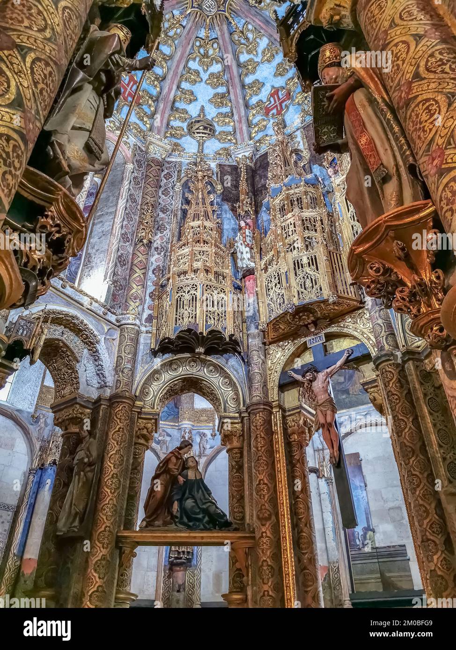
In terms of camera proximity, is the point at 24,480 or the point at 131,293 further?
the point at 24,480

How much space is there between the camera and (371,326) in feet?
32.9

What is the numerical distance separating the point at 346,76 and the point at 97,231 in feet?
31.7

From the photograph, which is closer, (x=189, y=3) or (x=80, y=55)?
(x=80, y=55)

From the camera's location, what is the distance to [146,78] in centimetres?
1723

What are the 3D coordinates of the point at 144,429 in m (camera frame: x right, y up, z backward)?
(-1.96, -2.45, -10.14)

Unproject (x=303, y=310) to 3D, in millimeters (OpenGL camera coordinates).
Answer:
(1923, 363, -10953)

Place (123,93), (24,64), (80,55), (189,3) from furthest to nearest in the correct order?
(189,3), (123,93), (80,55), (24,64)

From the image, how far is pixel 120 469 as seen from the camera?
29.7 ft

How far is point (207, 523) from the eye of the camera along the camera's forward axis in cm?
924

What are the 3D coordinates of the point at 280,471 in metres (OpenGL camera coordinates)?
(1.17, -3.24, -9.54)

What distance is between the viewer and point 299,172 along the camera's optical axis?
1399cm

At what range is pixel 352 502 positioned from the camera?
10.4 metres

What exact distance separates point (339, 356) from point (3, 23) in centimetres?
890

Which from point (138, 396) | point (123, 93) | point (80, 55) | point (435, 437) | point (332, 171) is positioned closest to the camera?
point (80, 55)

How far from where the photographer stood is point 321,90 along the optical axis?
5.93 m

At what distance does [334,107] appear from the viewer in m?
5.76

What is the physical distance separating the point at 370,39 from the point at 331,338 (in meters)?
7.21

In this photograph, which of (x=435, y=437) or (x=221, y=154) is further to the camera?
(x=221, y=154)

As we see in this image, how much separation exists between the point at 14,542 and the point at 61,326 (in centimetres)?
768

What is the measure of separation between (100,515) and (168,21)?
1919 cm

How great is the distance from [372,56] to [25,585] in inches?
583

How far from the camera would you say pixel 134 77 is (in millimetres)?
16062
